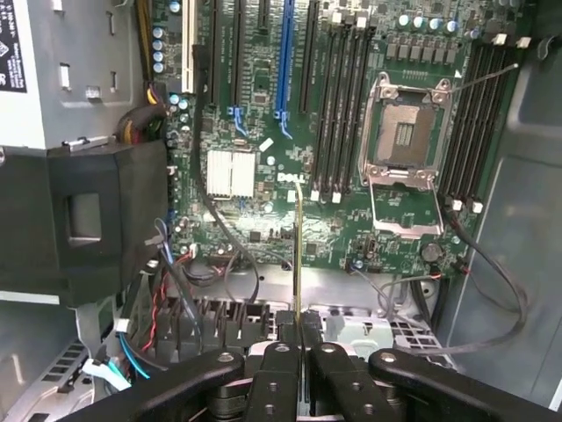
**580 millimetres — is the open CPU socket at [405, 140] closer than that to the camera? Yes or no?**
Yes

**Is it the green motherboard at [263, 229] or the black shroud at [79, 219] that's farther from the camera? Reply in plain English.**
The green motherboard is further away.

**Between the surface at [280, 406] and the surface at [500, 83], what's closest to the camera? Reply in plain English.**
The closer one is the surface at [280, 406].

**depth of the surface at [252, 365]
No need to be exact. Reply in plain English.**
It's 102 millimetres away.

